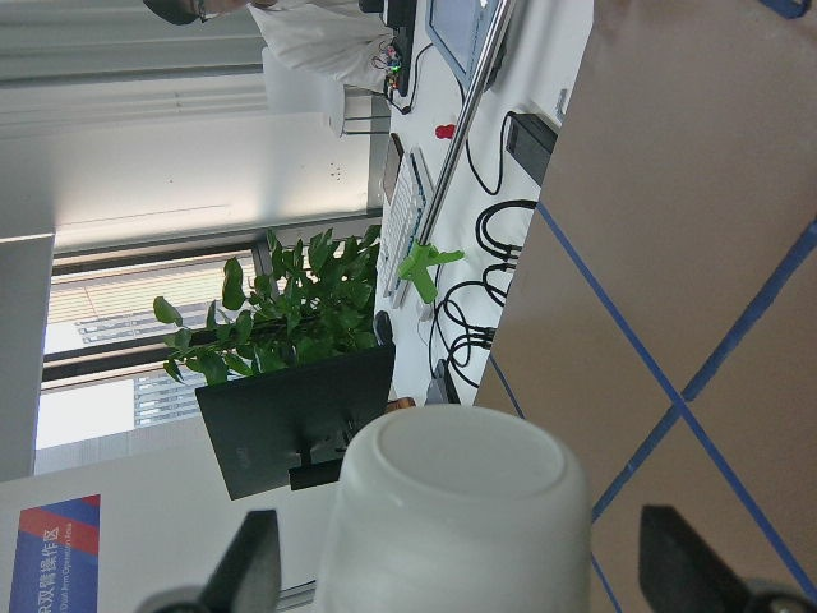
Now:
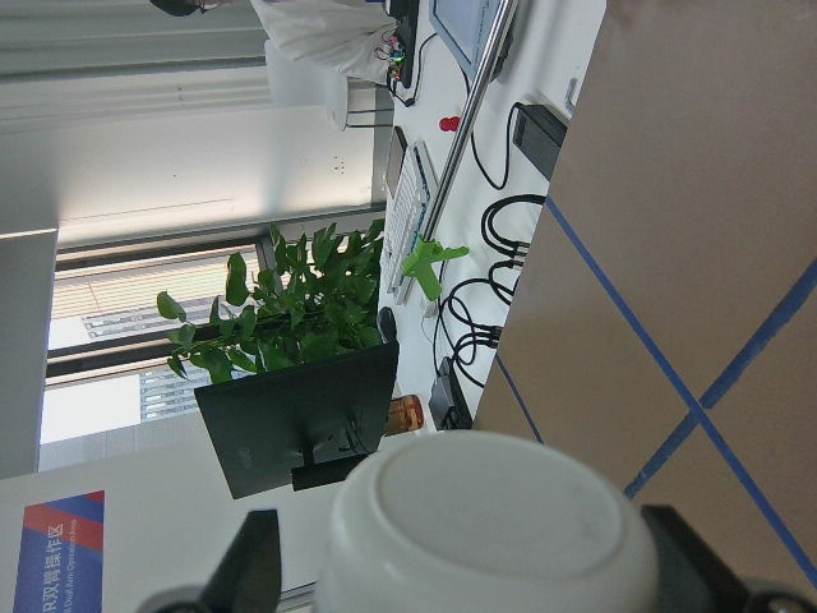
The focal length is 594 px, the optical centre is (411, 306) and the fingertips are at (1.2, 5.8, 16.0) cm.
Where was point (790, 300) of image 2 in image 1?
[763, 297]
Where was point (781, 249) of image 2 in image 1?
[756, 249]
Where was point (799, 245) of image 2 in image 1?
[773, 244]
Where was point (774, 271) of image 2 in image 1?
[749, 269]
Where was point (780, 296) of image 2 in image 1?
[754, 293]
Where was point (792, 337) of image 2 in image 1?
[765, 331]
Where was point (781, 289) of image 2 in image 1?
[756, 286]
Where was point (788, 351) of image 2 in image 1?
[762, 344]
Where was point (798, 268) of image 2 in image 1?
[770, 266]
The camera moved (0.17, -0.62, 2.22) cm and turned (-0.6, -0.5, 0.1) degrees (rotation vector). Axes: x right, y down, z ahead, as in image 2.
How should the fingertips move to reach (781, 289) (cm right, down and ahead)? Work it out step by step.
Match in image 1: (756, 286)
Lens distortion: small, but the parallax is too slight for a reliable depth
Estimated depth: about 33.0 cm
Right of the camera: about 20.7 cm
Down from the camera: about -1.0 cm
From the fingertips = (right, down, depth) - fingertips = (20.7, -1.0, 33.0) - (1.2, 5.8, 16.0) = (19.5, -6.8, 17.0) cm
Would closing now pinch that exact spot? no
